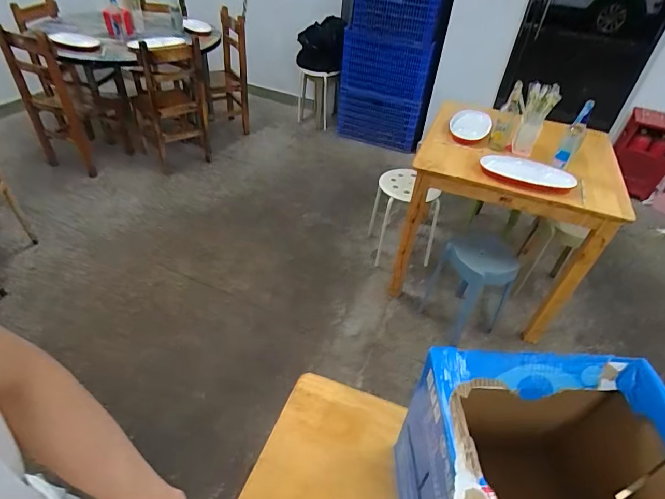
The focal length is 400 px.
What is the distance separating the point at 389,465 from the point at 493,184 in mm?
1069

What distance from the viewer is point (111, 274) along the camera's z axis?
1.96 meters

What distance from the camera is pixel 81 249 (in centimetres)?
212.6

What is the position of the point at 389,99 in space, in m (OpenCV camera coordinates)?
(0.389, -1.024, 2.712)

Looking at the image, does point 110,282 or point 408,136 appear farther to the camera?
point 408,136

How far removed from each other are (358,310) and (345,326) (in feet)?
0.33

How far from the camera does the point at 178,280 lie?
1971mm

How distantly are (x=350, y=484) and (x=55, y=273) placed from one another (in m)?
1.86

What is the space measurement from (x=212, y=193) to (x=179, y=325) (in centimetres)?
108.7

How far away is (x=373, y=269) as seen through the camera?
2.00 metres

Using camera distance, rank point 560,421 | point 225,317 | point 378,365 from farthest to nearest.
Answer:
1. point 225,317
2. point 378,365
3. point 560,421

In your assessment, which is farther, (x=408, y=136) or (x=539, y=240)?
(x=408, y=136)

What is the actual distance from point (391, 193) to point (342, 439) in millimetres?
1247

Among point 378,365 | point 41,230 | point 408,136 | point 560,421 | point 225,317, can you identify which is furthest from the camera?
point 408,136

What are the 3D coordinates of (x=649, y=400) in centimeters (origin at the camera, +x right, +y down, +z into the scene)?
(41.0, 19.5, 51.5)

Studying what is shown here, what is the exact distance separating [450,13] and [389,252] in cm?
131.4

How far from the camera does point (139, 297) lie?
1891 millimetres

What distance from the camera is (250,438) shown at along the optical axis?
143.4cm

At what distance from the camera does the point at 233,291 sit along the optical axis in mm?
1988

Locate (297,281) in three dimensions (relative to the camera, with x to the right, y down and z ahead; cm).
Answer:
(-18.2, 16.6, 207.1)

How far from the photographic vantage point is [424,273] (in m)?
2.05

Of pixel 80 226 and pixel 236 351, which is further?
pixel 80 226

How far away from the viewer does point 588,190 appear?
1.48m
